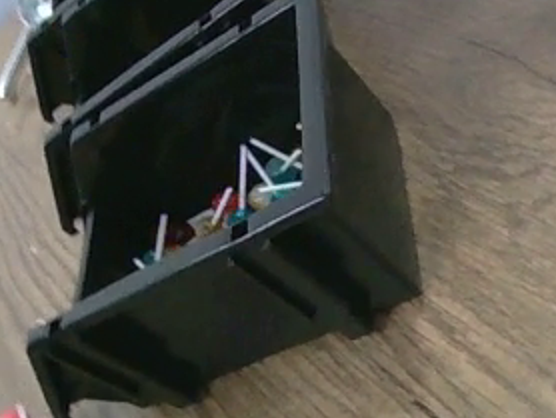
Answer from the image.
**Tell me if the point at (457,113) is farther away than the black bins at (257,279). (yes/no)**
yes

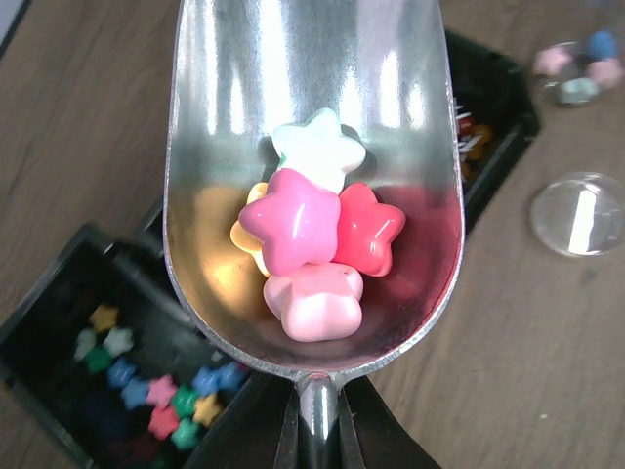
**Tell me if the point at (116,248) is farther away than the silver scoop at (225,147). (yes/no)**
yes

